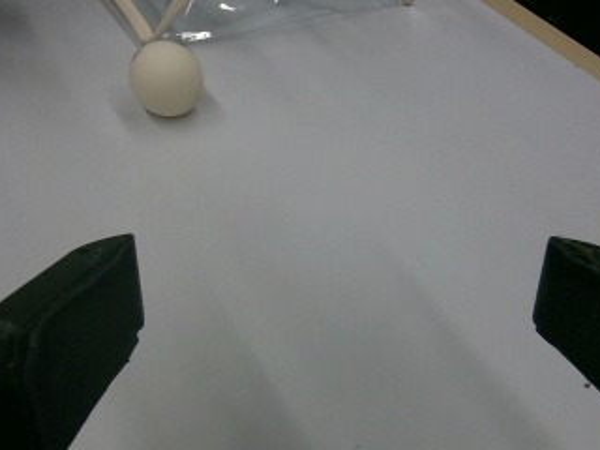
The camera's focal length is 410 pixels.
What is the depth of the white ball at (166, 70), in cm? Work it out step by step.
Physical size ≈ 3.7 cm
Endpoints: (166, 42), (166, 115)
Apparent size = 115 - 42 = 73 px
Depth = focal length * physical size / apparent size = 410 * 3.7 / 73 = 20.8 cm
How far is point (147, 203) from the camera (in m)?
0.199
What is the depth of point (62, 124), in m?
0.220
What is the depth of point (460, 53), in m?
0.335
